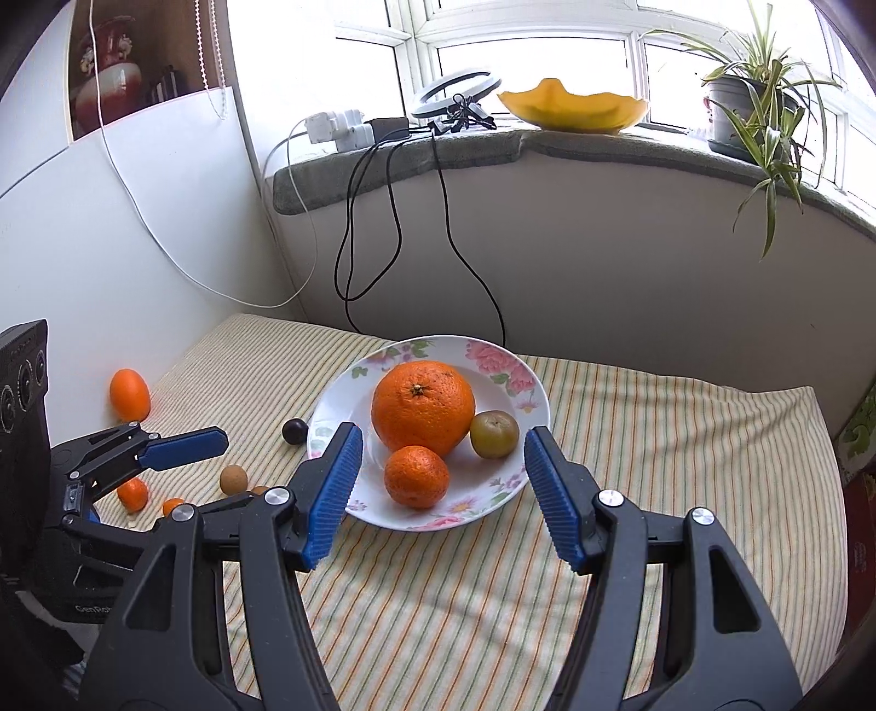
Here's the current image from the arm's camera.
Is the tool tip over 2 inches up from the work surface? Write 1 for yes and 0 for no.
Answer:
1
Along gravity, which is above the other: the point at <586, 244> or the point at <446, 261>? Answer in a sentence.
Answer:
The point at <586, 244> is higher.
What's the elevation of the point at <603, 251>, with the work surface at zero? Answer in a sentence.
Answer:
It's 2.1 inches up.
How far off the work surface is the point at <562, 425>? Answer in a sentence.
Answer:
Its height is 0.0 inches.
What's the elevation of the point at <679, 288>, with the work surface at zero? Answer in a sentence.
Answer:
Its height is 0.7 inches.
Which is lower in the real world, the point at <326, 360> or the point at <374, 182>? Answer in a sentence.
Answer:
The point at <326, 360> is lower.
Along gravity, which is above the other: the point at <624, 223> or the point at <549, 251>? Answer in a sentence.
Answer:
It's the point at <624, 223>.
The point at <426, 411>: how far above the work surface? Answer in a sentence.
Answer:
It's 2.2 inches up.
